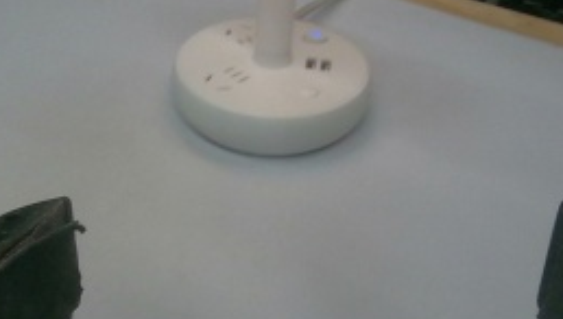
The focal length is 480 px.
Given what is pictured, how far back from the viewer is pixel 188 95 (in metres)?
0.260

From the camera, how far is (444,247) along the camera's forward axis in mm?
224

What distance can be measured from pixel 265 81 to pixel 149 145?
0.241 feet

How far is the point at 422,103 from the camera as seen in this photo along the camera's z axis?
31.7 cm

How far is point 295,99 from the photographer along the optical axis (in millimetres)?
257

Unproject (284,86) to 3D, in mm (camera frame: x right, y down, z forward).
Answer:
(2, -40, 265)

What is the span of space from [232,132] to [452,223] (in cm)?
12.1

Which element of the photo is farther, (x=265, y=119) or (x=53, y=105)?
(x=53, y=105)

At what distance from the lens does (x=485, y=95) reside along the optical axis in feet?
1.091

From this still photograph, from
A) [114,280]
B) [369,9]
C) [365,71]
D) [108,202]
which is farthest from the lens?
[369,9]

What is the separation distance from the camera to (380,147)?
27.9cm

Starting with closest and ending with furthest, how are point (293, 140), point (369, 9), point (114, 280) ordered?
point (114, 280) → point (293, 140) → point (369, 9)

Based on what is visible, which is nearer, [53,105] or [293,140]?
[293,140]

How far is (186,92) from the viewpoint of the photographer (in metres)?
0.260

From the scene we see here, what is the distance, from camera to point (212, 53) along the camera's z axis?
0.286m

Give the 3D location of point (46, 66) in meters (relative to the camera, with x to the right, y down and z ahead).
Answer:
(-0.159, -0.063, 0.317)

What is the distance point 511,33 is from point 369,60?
142 millimetres

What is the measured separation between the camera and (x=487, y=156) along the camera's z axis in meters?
0.281

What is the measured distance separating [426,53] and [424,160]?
0.131 metres

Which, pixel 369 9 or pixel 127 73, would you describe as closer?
pixel 127 73

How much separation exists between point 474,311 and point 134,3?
346 millimetres

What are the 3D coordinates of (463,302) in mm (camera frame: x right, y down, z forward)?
(77, 61, 202)

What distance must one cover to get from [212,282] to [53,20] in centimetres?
27.6
